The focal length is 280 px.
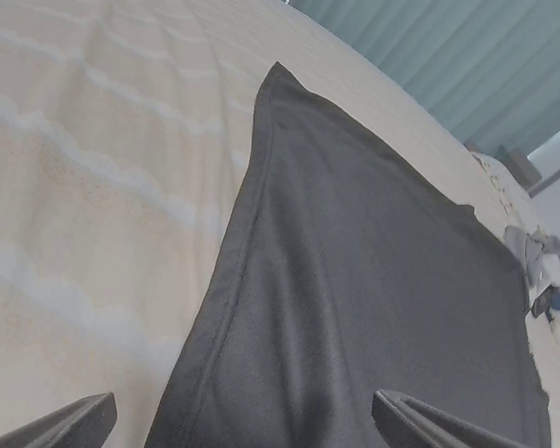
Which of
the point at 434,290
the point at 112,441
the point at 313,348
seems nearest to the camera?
the point at 112,441

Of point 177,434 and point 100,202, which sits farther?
point 100,202

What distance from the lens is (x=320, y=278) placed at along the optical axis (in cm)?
17.9

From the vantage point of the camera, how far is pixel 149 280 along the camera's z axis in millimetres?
121

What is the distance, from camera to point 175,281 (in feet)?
0.424

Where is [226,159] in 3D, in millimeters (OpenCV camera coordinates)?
(-38, -47, 201)

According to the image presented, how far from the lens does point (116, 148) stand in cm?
15.3

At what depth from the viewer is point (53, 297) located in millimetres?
91

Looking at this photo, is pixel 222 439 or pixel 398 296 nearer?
pixel 222 439

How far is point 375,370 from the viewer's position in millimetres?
171

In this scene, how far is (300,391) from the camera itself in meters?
0.135

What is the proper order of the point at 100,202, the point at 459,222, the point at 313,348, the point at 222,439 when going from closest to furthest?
the point at 222,439
the point at 100,202
the point at 313,348
the point at 459,222

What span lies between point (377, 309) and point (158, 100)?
0.230 m

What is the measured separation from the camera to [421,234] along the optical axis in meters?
0.313

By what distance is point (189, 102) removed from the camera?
8.56 inches

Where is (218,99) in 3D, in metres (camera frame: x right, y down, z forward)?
(-0.052, -0.112, 0.240)

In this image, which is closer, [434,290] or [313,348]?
[313,348]

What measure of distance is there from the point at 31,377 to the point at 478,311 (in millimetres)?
426

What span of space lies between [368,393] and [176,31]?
41.0 centimetres

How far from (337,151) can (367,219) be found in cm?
8.7

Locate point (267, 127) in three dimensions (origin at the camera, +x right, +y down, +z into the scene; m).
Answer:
(-0.010, -0.086, 0.245)

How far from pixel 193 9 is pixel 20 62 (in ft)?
1.101

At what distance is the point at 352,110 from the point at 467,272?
0.300 m
